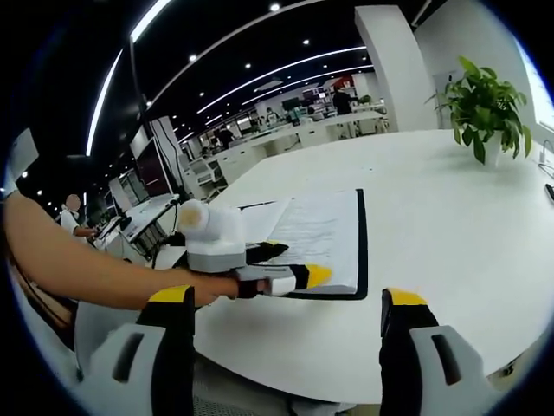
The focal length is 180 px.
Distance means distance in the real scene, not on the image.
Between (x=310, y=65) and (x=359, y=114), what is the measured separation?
419.0cm

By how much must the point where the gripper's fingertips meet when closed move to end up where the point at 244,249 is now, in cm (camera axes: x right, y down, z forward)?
(-4.6, -2.3, 6.2)

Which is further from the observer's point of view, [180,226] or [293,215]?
[293,215]

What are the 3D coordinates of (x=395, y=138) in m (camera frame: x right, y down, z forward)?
(0.594, -0.400, 0.791)

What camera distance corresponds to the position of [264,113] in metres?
5.586

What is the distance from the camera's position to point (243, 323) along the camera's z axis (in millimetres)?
235

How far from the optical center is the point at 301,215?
0.426 metres

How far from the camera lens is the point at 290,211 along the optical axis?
18.26 inches

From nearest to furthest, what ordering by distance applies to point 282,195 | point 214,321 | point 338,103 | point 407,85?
1. point 214,321
2. point 282,195
3. point 407,85
4. point 338,103

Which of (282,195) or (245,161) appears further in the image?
(245,161)

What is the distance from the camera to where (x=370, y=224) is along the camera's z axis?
0.331m

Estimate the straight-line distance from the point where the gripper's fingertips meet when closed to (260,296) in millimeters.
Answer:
172

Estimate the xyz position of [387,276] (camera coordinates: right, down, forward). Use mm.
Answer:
(148, 92, 221)

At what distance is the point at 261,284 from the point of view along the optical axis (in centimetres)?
20.2

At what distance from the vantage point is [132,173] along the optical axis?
13.192 ft

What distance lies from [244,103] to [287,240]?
6.329m

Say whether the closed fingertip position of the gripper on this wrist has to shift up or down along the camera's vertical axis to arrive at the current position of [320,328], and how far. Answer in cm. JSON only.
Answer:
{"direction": "down", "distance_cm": 8.5}

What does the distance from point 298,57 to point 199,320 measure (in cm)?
555.4

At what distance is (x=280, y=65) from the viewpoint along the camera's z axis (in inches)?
151.91

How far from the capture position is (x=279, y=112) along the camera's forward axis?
5.658 m

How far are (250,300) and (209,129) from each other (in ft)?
20.586

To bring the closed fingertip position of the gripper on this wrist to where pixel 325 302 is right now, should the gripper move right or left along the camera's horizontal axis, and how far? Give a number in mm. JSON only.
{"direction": "right", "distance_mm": 53}

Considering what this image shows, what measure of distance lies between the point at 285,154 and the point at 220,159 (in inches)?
82.03

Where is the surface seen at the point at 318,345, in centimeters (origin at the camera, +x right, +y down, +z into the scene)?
(4.1, 15.9, 17.6)

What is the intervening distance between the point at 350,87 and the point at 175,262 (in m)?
7.019

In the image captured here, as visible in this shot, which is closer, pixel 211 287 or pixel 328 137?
pixel 211 287

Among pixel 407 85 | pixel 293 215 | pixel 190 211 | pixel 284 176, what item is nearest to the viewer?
pixel 190 211
